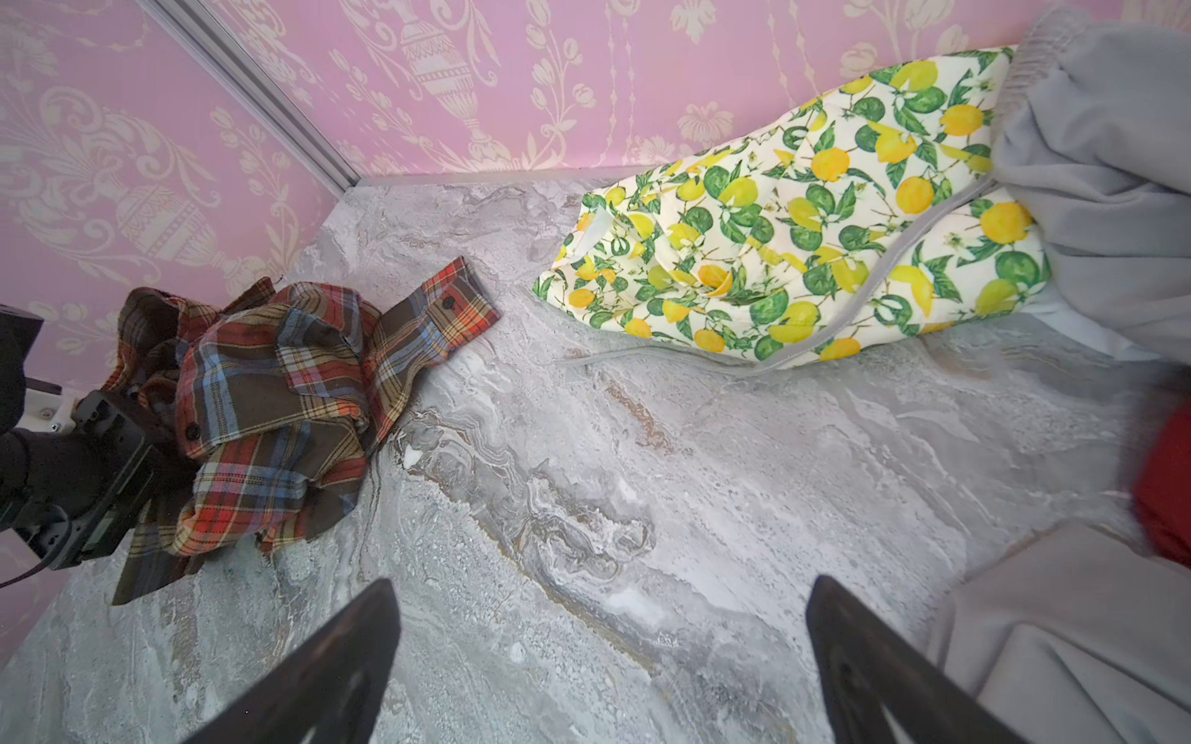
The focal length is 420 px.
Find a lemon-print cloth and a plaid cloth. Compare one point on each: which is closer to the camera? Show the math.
Lemon-print cloth: pixel (783, 225), depth ≈ 25.9 cm
Plaid cloth: pixel (279, 378), depth ≈ 33.1 cm
Depths: 25.9 < 33.1
Closer: lemon-print cloth
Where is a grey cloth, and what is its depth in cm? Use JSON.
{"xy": [1061, 639], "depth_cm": 16.7}
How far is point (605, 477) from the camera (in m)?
0.294
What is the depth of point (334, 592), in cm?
32.8
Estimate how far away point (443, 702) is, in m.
0.264
